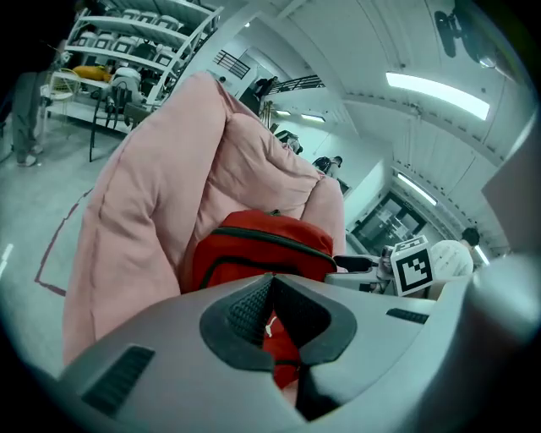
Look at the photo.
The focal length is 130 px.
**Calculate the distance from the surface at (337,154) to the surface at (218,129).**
399.7 centimetres

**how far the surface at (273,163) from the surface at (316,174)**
21.5 centimetres

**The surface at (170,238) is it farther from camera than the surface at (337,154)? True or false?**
false

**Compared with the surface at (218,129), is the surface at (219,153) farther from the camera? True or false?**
true

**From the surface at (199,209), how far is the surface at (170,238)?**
9.7 centimetres

